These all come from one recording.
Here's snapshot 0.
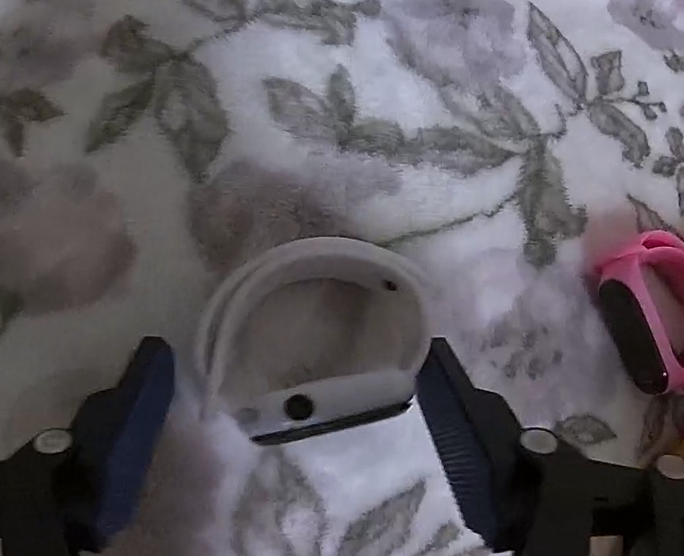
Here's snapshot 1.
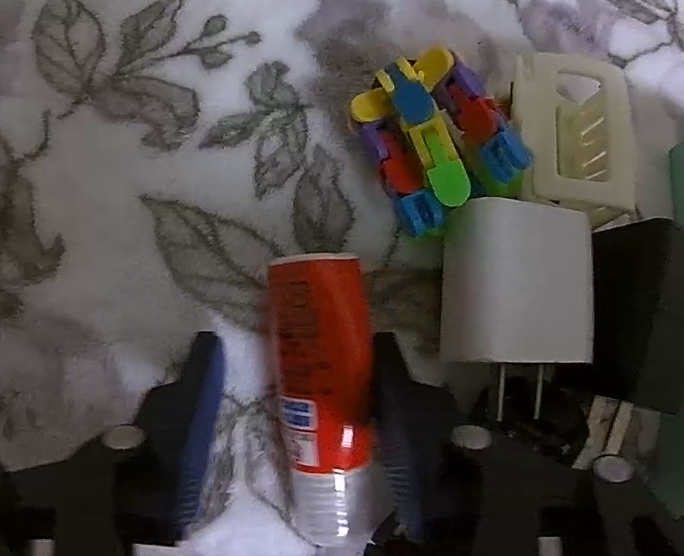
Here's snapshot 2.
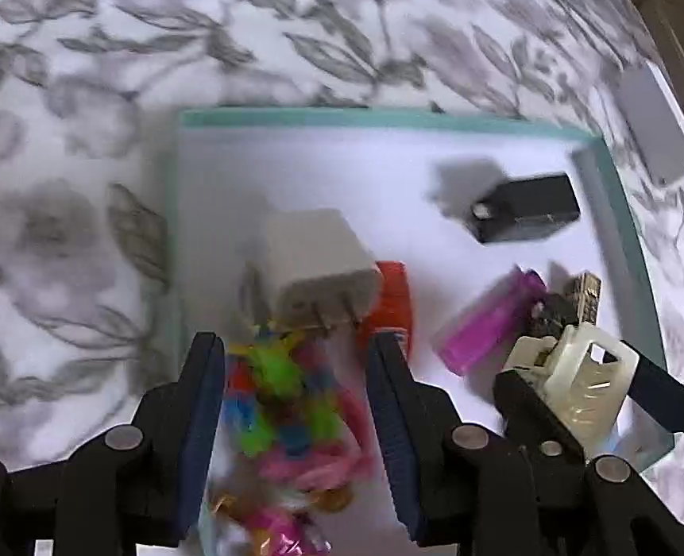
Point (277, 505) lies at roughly 181 millimeters from the camera.
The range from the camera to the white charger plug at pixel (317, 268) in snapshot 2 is 176 millimeters.
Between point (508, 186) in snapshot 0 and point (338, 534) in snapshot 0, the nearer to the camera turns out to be point (338, 534) in snapshot 0.
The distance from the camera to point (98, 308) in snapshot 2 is 204 millimeters.
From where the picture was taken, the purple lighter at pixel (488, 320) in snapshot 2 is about 255 millimeters away.
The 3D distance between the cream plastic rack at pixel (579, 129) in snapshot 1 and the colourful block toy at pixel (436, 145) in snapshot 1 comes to 56 millimeters.
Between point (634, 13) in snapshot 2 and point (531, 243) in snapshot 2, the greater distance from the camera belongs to point (634, 13) in snapshot 2.
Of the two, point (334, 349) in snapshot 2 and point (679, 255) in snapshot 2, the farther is point (679, 255) in snapshot 2.
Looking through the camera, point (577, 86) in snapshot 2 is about 362 millimeters away.
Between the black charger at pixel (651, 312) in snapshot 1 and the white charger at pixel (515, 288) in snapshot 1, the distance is 40 millimeters.
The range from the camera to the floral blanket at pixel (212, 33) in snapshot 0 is 143 millimeters.
